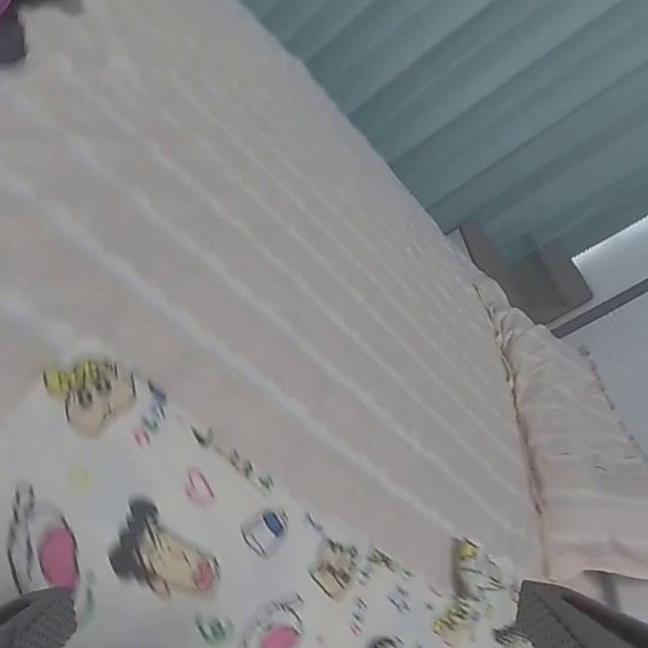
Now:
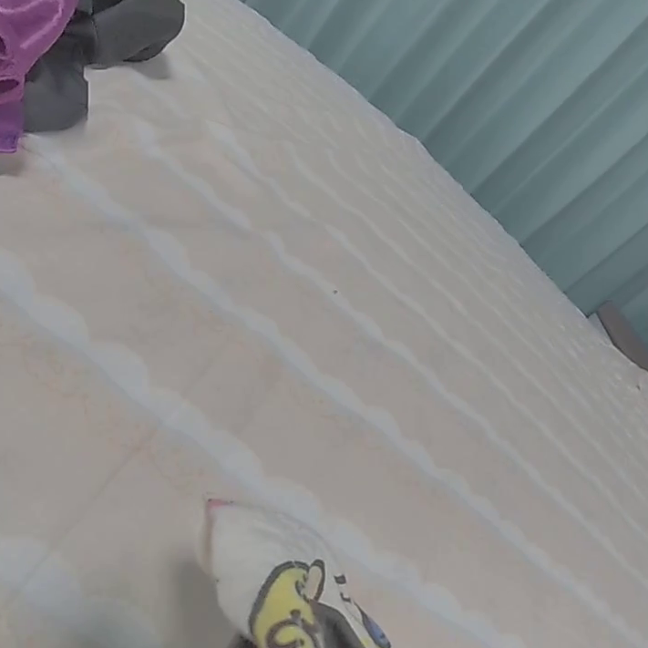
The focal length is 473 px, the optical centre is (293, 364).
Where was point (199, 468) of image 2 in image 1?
[99, 268]
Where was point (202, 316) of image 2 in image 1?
[102, 190]
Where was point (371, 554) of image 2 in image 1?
[198, 329]
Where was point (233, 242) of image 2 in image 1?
[123, 145]
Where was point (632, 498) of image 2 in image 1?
[437, 361]
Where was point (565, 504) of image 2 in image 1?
[361, 344]
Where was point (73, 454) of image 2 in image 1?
[34, 254]
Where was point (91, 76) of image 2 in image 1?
[26, 17]
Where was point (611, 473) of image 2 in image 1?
[418, 338]
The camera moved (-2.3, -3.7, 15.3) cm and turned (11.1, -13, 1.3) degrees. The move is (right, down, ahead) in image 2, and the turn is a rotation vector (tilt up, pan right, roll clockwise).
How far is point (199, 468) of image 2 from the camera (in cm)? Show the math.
In image 1: (99, 268)
Lens distortion: too large to triangulate
Depth by eye ≈ 16.5 cm
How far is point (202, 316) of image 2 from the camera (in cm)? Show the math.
In image 1: (102, 190)
Lens distortion: too large to triangulate
Depth by eye ≈ 21.5 cm
